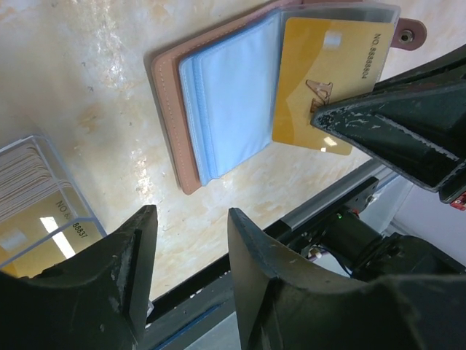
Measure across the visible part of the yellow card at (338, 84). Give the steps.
Physical size ≈ 5.3 cm
Edges: (279, 77), (371, 89)
Apparent size = √((371 - 279)² + (89 - 77)²) = 93 px
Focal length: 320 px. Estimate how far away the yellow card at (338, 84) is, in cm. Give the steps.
Depth = focal length · physical size / apparent size = 320 · 5.3 / 93 = 18.2 cm
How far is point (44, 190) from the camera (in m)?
0.117
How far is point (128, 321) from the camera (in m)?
0.083
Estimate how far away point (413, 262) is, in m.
0.349
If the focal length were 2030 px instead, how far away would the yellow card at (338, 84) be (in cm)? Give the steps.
Depth = focal length · physical size / apparent size = 2030 · 5.3 / 93 = 115.7 cm
